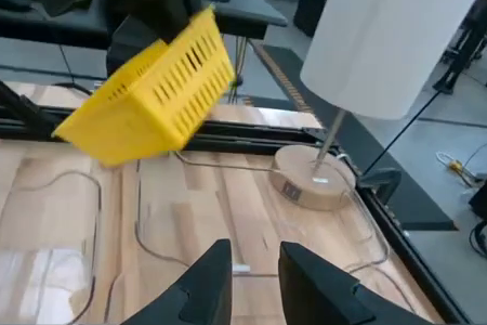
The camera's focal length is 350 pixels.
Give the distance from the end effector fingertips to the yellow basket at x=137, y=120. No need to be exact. 17 centimeters.
